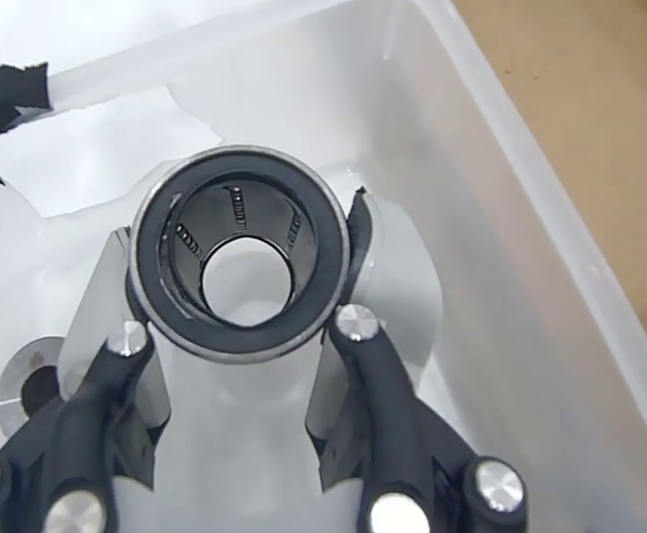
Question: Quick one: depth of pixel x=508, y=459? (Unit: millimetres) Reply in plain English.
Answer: In this image, the depth of pixel x=508, y=459 is roughly 165 millimetres.

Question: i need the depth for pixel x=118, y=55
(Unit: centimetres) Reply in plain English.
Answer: The z-distance from the camera to pixel x=118, y=55 is 11.0 centimetres.

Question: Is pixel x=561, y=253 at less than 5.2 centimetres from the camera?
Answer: no

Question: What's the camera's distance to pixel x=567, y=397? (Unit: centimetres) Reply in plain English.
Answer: From the lens, pixel x=567, y=397 is about 11.4 centimetres away.

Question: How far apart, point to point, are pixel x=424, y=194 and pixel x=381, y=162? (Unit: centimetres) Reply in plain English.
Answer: The Euclidean distance from pixel x=424, y=194 to pixel x=381, y=162 measures 4.2 centimetres.

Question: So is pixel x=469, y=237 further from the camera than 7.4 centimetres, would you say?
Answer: yes

